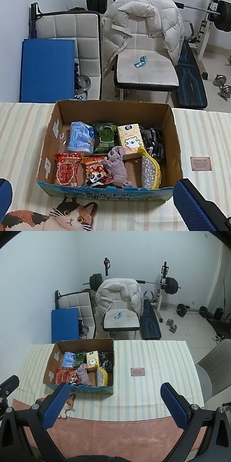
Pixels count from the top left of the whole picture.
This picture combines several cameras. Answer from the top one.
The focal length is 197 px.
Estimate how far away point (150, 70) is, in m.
1.26
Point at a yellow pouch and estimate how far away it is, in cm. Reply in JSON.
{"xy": [150, 171], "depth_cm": 48.3}
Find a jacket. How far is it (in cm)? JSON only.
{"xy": [171, 25], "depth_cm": 119.3}
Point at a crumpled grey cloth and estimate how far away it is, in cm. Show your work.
Pixel: (118, 167)
Opposite edges: (104, 168), (124, 166)
Span in the image = sqrt((124 - 104)^2 + (168 - 166)^2) = 20 px
Actual span: about 5.2 cm
Distance = focal length * actual span / span in the image = 197 * 5.2 / 20 = 51.2 cm
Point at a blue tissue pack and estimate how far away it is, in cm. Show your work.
Pixel: (81, 140)
Opposite edges: (69, 135), (94, 138)
Span in the image = sqrt((94 - 69)^2 + (138 - 135)^2) = 25 px
Actual span: about 7.5 cm
Distance = focal length * actual span / span in the image = 197 * 7.5 / 25 = 59.1 cm
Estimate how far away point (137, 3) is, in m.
1.14
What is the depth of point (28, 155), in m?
0.59
